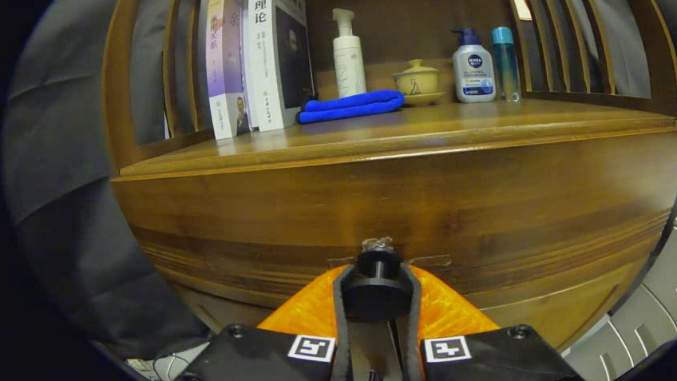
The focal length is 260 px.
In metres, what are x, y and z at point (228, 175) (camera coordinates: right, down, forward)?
(-0.073, -0.010, 0.162)

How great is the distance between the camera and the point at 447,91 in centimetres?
39.9

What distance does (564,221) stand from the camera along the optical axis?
11.7cm

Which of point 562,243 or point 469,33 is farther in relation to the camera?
point 469,33

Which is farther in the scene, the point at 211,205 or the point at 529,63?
the point at 529,63

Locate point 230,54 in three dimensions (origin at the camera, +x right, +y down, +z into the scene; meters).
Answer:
(-0.155, -0.198, 0.284)

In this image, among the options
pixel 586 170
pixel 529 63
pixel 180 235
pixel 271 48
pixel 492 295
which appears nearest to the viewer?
pixel 586 170

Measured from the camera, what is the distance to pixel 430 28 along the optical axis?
365 mm

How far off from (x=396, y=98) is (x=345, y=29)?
16.4cm

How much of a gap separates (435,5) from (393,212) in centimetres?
47.0

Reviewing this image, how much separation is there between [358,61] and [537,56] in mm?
307

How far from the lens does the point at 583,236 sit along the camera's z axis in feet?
0.375

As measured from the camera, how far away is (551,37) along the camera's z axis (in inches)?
8.58

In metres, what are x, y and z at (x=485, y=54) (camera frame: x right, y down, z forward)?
(0.210, -0.229, 0.290)

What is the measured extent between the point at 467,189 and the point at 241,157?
0.139 metres

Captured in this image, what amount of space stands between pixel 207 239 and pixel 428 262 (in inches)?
6.51

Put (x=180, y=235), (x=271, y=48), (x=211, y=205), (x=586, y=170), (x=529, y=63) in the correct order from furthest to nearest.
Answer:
(x=529, y=63), (x=271, y=48), (x=180, y=235), (x=211, y=205), (x=586, y=170)

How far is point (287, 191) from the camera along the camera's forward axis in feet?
0.505

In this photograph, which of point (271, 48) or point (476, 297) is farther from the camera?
point (271, 48)

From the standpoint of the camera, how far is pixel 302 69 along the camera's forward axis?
0.377m

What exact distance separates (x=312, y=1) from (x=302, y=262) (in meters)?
0.524

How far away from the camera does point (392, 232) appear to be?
146mm

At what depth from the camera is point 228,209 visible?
6.77 inches
